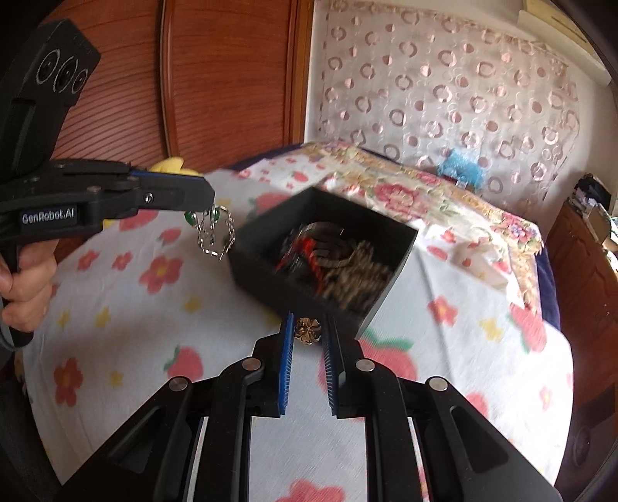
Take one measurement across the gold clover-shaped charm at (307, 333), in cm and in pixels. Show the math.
Physical size ≈ 1.5 cm
Opposite edges: (305, 344), (310, 318)
Size in pixels = √((310 − 305)² + (344 − 318)²) = 26 px
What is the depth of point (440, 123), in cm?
142.5
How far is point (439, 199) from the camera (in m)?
0.992
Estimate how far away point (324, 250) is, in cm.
23.1
